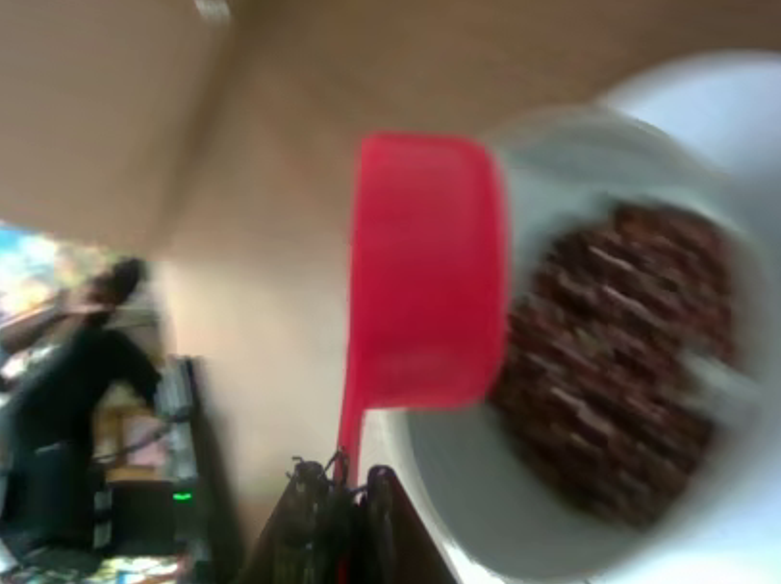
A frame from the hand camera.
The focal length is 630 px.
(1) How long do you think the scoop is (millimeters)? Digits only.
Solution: 47
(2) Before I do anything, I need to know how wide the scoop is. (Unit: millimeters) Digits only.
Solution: 25
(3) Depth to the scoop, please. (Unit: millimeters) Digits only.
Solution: 99
